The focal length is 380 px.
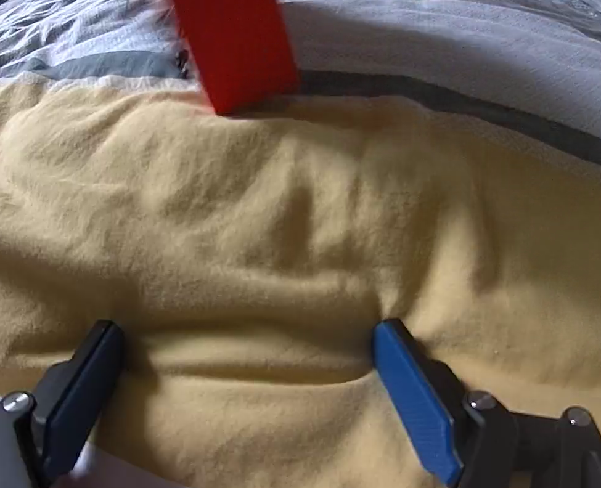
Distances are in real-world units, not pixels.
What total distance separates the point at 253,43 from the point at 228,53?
0.036 ft

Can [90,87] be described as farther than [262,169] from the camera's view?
Yes

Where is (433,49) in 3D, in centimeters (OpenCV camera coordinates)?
(8.6, -11.7, 20.1)

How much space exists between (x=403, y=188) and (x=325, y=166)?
0.029 metres

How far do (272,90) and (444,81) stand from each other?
9.3 centimetres

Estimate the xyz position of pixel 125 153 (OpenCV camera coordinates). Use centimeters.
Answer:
(-6.8, -3.6, 13.5)

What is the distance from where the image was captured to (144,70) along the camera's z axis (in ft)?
0.591

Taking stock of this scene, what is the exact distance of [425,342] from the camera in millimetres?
101

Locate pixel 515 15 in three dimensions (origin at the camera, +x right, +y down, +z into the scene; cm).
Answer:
(20.6, -20.0, 25.8)

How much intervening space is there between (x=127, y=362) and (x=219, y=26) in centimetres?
12.3

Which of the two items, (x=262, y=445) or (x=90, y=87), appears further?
(x=90, y=87)

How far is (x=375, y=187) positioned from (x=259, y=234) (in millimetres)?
43

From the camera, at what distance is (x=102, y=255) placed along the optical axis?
0.351 ft

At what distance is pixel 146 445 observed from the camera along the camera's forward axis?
0.275ft

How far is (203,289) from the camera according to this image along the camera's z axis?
0.106 metres

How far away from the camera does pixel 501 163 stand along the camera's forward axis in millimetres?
140

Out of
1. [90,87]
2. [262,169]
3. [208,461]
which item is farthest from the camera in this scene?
[90,87]

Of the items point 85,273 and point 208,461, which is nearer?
point 208,461

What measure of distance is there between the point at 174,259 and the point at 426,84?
148 mm

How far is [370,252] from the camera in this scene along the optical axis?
0.116 meters

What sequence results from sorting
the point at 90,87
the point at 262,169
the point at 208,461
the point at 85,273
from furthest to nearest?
the point at 90,87 → the point at 262,169 → the point at 85,273 → the point at 208,461

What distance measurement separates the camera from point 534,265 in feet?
0.375

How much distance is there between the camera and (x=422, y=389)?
0.081 m
